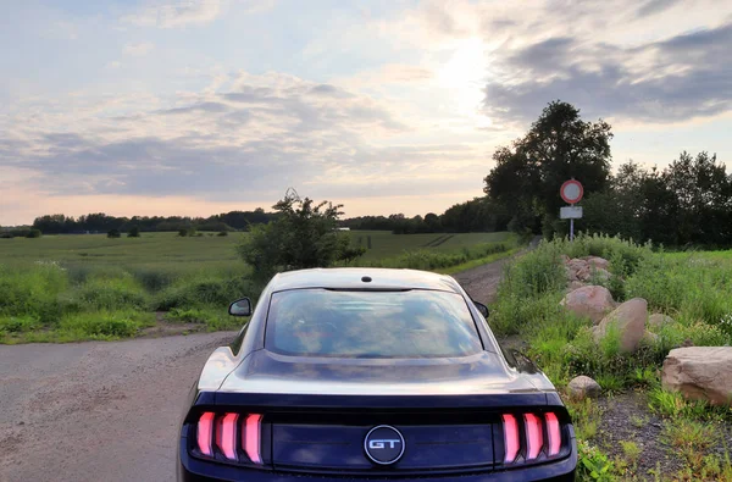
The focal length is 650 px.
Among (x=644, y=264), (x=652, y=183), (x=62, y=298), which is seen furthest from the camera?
(x=652, y=183)

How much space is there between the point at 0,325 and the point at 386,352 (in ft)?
39.6

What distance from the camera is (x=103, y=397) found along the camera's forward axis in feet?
24.4

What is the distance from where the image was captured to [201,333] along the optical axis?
12828mm

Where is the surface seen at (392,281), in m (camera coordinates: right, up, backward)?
(0.17, -0.26, -4.28)

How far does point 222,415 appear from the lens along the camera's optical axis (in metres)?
2.70

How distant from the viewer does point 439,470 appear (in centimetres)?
259

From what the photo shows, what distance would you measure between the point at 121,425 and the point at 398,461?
14.5ft

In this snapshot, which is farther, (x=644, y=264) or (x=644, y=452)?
(x=644, y=264)

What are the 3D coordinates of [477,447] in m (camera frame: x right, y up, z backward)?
(0.46, -0.84, -2.66)

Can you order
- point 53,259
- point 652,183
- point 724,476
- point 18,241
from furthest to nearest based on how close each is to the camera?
point 652,183, point 18,241, point 53,259, point 724,476

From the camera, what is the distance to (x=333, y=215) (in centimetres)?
1919

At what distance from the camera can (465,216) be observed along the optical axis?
60062 millimetres

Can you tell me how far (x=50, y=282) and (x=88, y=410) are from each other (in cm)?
1176

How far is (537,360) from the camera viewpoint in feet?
24.0

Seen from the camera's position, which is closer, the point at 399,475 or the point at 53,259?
the point at 399,475

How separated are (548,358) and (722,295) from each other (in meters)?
3.42

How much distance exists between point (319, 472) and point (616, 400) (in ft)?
13.5

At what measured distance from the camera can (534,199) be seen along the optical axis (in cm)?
5897

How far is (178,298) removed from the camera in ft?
54.1

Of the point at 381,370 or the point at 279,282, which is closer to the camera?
the point at 381,370

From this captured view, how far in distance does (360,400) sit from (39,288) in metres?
15.3

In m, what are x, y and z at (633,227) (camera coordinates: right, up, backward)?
(16.21, 0.81, -39.44)
